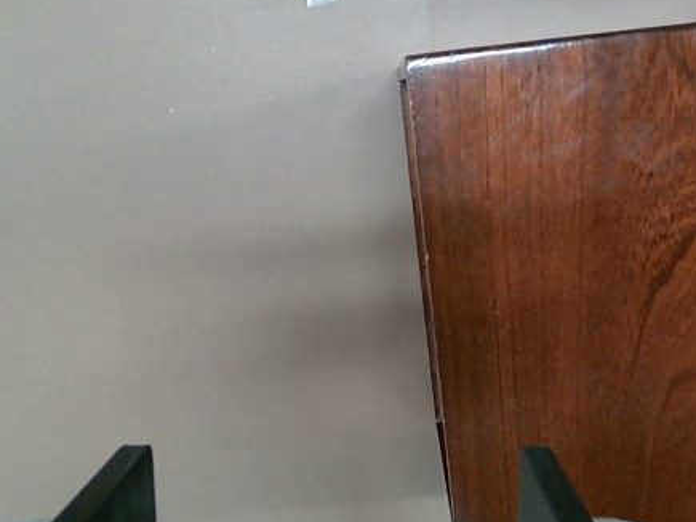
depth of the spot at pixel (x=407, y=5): 51.3 cm
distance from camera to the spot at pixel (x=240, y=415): 61.9 cm
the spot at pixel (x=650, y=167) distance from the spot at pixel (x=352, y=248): 28.9 cm
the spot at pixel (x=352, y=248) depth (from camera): 57.0 cm
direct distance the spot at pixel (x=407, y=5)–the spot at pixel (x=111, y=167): 29.8 cm
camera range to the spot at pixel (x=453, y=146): 33.8 cm
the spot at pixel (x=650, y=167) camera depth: 33.6 cm
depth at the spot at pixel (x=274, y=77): 53.3 cm
